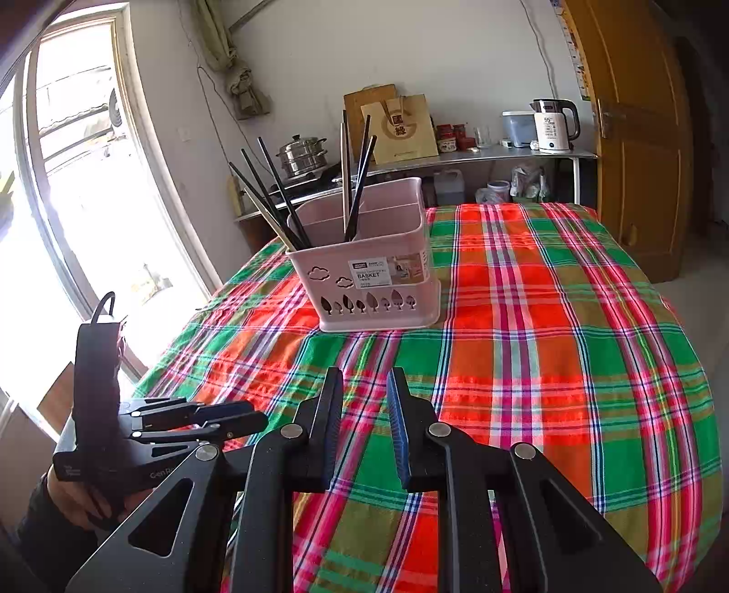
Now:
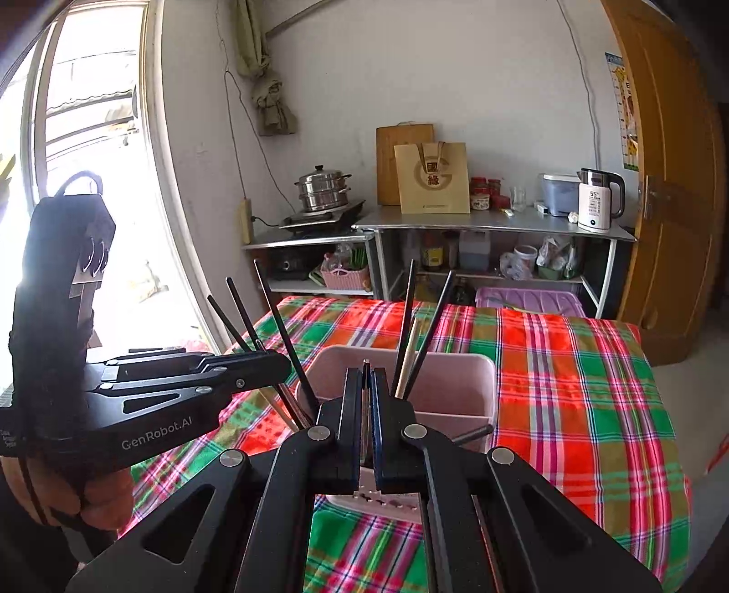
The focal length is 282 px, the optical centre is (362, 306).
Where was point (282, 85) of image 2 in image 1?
[251, 72]
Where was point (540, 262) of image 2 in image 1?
[513, 193]
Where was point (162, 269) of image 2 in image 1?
[160, 267]
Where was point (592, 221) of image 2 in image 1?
[551, 144]
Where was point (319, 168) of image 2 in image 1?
[296, 137]
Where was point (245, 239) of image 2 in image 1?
[237, 212]
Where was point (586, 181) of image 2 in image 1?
[539, 110]
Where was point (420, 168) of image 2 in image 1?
[387, 121]
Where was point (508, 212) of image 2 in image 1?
[474, 149]
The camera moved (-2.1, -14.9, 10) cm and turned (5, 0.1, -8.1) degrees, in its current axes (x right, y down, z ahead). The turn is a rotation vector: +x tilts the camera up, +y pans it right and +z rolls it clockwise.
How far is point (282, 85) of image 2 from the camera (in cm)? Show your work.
Same point in image 1: (251, 72)
Lens distortion: too large to triangulate
Estimated depth ≈ 126.0 cm
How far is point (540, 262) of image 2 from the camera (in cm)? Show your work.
Same point in image 1: (513, 193)
Lens distortion: too large to triangulate
Estimated depth ≈ 116.6 cm
